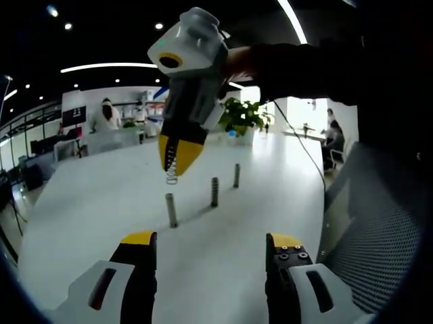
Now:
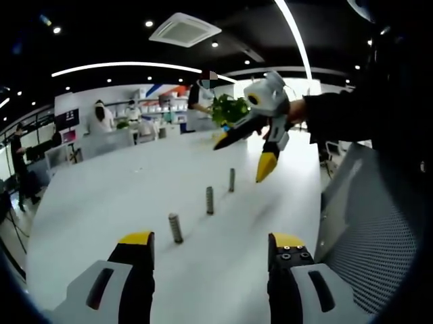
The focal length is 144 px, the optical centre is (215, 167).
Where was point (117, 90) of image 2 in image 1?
[125, 90]
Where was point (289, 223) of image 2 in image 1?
[293, 217]
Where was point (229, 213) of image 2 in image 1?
[232, 206]
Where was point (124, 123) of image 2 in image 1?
[130, 124]
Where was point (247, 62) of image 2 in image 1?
hidden
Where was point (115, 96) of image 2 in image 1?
[122, 97]
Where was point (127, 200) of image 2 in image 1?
[131, 191]
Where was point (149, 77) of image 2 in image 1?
[157, 80]
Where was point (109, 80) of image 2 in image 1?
[117, 80]
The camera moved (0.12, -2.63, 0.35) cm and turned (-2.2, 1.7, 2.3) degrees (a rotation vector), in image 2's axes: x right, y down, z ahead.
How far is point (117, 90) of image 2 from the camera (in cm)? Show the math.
Match in image 1: (125, 90)
Lens distortion: too large to triangulate
Depth ≈ 336.3 cm
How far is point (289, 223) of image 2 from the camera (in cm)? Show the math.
Match in image 1: (293, 217)
Lens distortion: too large to triangulate
Depth ≈ 23.1 cm
